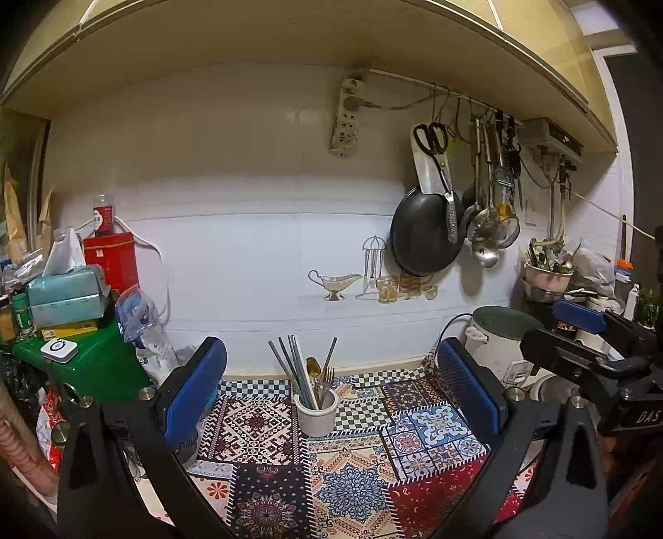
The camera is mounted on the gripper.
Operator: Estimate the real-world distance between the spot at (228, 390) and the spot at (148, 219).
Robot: approximately 48.6 cm
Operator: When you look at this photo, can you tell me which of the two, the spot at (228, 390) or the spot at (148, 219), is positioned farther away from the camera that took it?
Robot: the spot at (228, 390)
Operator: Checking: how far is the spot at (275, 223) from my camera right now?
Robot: approximately 56.5 cm
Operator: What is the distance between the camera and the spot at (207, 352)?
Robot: approximately 9.6 cm
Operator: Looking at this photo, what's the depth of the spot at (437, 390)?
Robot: approximately 62.5 cm
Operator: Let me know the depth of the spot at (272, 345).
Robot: approximately 62.4 cm
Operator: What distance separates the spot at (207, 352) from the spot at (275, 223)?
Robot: approximately 49.4 cm
